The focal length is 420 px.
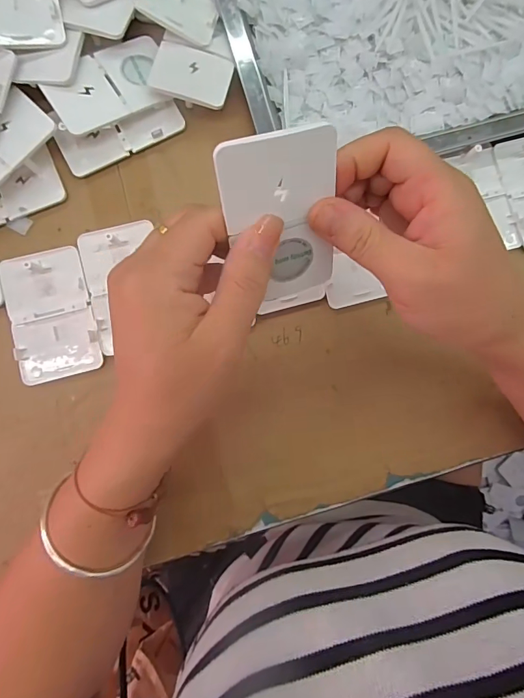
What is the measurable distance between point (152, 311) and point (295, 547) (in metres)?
0.265

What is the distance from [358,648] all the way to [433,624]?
3.7 cm

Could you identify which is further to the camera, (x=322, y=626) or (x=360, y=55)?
(x=360, y=55)

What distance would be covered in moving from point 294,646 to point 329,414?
132mm

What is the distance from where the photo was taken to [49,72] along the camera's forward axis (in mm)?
266

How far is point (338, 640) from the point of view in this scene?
212 millimetres

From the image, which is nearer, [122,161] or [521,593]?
[521,593]

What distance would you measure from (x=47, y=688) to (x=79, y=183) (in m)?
0.300

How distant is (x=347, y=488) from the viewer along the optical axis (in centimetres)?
30.2

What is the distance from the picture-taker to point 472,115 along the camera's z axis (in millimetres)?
284

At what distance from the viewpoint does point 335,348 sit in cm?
29.8

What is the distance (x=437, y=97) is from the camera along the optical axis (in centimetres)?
28.6

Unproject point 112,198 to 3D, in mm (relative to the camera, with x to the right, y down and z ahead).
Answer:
(-105, -110, 296)

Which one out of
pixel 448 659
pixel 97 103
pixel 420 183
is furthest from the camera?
pixel 97 103

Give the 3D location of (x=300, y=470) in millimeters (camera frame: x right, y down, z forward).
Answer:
(28, 82, 299)

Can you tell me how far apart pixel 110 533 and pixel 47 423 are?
97 mm

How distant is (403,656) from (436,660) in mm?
14

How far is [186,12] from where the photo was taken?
27.1 cm

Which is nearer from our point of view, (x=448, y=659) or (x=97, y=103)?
(x=448, y=659)

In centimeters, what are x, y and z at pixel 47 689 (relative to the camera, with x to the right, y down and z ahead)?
(-11.2, 17.9, 25.3)

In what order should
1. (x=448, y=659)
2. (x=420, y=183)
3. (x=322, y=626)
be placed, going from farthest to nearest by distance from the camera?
1. (x=322, y=626)
2. (x=448, y=659)
3. (x=420, y=183)

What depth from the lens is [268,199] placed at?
0.570 ft

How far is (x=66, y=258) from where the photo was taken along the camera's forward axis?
29.2cm
